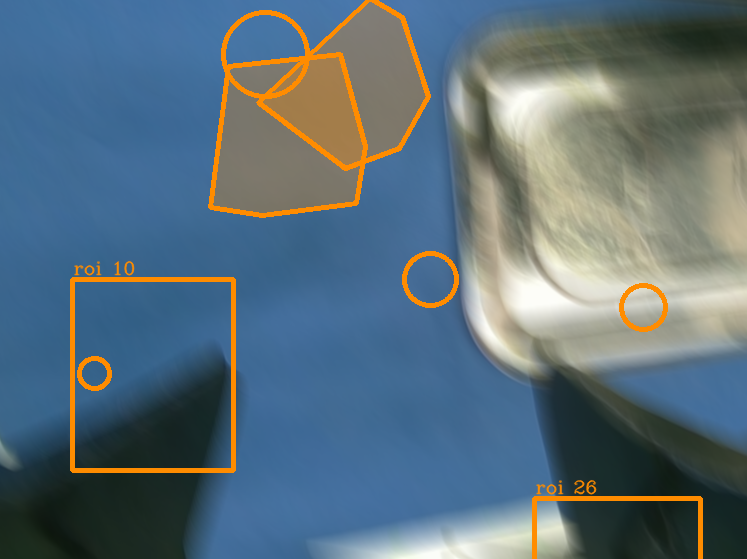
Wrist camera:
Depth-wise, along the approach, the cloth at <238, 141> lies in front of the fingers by 125 millimetres.
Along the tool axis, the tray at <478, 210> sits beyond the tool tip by 115 millimetres.
